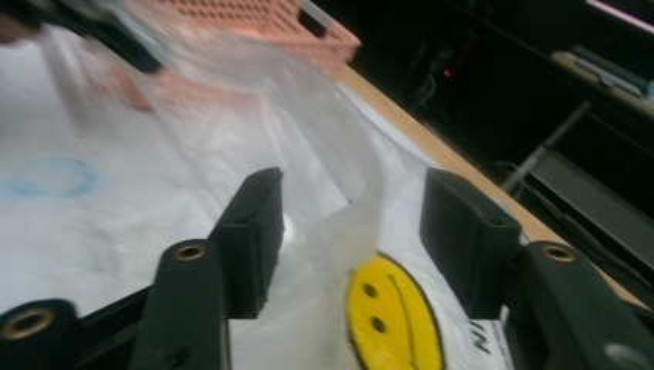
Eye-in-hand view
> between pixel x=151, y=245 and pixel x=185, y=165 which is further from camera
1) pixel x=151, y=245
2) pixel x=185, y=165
2) pixel x=185, y=165
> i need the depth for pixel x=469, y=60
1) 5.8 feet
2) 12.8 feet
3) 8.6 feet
1) 5.8 feet
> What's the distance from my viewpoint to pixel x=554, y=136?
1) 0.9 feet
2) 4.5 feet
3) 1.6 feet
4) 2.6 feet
2) 4.5 feet
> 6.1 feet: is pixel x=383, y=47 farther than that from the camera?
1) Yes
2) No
2) No
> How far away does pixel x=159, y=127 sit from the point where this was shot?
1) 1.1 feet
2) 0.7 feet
1) 1.1 feet
